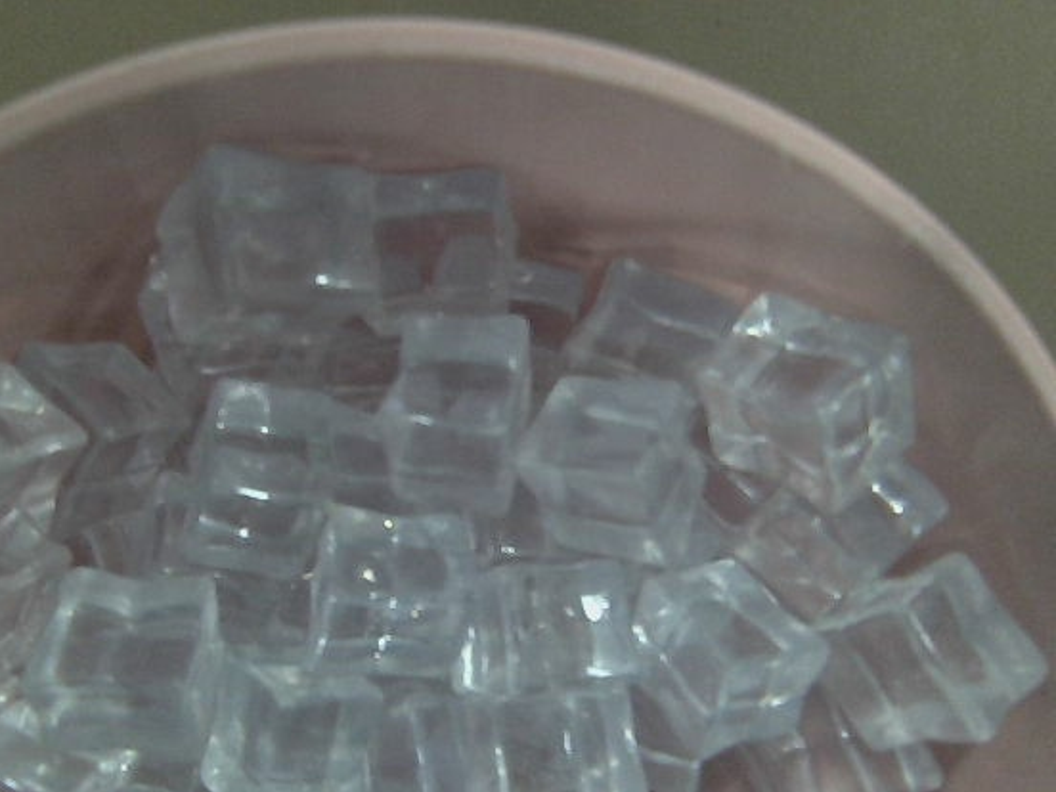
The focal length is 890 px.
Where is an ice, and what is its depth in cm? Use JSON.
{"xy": [930, 659], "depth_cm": 14.6}
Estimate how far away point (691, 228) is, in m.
0.12
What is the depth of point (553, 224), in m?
0.13
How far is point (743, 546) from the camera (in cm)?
15.3
